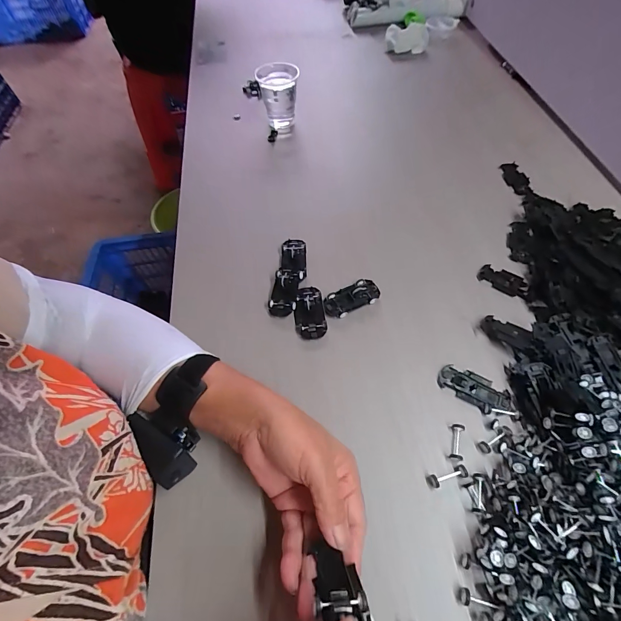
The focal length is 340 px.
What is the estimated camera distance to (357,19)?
71.1cm

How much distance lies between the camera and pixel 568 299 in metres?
0.35

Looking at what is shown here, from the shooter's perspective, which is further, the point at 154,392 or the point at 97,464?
the point at 154,392

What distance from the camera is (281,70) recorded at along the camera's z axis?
52.3 cm

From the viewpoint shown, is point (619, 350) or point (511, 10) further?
point (511, 10)

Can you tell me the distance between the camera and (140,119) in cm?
135.5

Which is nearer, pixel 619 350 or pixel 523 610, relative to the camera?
pixel 523 610

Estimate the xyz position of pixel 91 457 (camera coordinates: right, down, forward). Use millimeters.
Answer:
(-145, 97, 228)

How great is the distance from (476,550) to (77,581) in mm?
273

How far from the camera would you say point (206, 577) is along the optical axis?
0.27 meters

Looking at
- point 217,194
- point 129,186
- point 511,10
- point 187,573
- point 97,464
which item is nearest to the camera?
point 97,464

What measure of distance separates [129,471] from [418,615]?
0.769 feet

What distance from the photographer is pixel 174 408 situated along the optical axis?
0.943ft

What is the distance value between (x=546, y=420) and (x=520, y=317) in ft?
0.39

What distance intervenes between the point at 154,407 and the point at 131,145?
1.83 m

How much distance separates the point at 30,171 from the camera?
5.311 feet

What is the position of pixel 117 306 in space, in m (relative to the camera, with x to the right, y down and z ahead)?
(-0.190, -0.004, 0.338)

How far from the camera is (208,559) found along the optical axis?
10.80 inches

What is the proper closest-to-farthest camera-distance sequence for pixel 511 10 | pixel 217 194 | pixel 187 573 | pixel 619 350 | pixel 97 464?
pixel 97 464
pixel 187 573
pixel 619 350
pixel 217 194
pixel 511 10

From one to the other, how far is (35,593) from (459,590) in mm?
272

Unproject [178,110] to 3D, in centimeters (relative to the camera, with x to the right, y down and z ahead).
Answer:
(-55.6, -84.1, 144.1)

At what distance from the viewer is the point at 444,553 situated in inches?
10.62
